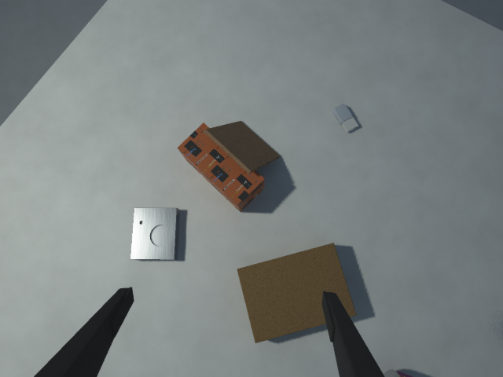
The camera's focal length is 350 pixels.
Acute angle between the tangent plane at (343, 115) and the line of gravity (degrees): 89
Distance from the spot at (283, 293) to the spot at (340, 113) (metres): 0.301
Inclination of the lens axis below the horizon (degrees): 78
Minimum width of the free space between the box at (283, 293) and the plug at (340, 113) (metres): 0.185
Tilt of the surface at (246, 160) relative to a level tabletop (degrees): 50
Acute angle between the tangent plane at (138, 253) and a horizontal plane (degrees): 0
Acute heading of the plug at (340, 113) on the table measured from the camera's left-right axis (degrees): 62
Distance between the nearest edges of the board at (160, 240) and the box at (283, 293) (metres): 0.096
